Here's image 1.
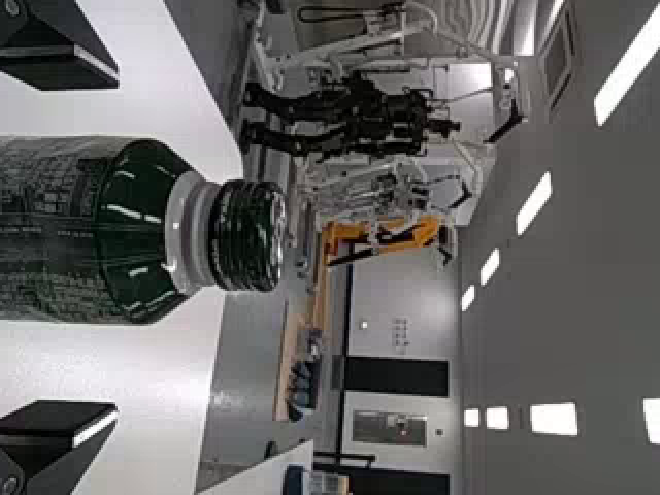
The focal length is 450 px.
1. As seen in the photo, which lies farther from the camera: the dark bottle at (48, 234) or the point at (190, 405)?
the point at (190, 405)
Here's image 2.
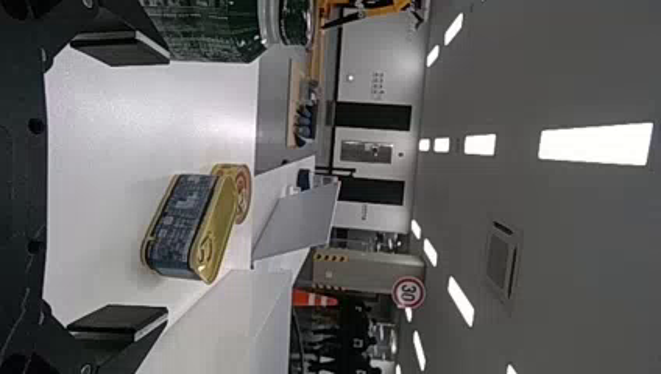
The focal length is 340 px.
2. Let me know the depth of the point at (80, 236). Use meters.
0.202 m
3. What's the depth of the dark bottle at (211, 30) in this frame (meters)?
0.214 m
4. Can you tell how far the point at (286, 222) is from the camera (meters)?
1.010 m
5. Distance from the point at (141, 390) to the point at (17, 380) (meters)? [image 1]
0.113 m
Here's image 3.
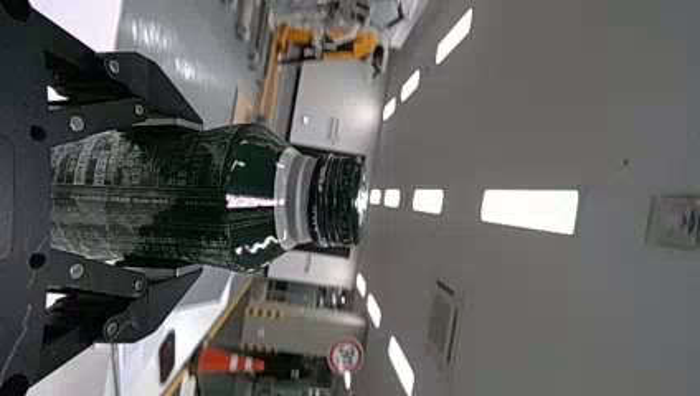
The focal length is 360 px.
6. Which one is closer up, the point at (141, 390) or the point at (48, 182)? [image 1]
the point at (48, 182)
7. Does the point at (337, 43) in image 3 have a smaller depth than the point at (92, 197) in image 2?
nope
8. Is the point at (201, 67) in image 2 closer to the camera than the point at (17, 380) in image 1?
nope
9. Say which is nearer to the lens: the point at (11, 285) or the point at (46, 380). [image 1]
the point at (11, 285)
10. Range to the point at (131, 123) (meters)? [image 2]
0.241 m
